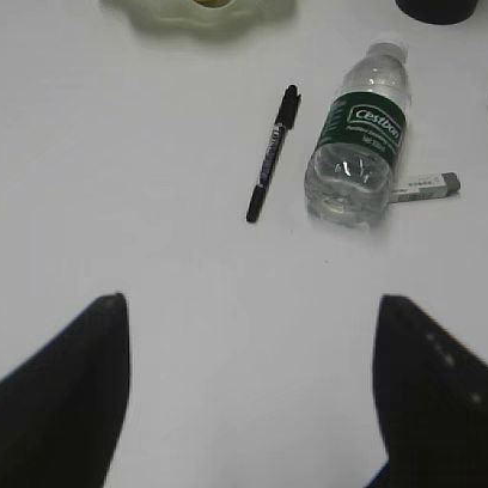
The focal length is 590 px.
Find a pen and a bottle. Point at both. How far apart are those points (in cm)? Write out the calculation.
Pen: at (286, 117), depth ≈ 47.5 cm
Bottle: at (349, 171), depth ≈ 38.8 cm
Difference across the image ≈ 5.7 cm
Depth difference = 47.5 - 38.8 = 8.7 cm
Distance = √(difference across the image² + depth difference²) = √(5.7² + 8.7²) = 10.4 cm
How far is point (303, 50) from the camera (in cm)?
54.1
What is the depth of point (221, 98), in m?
0.503
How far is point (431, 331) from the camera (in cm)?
10.0
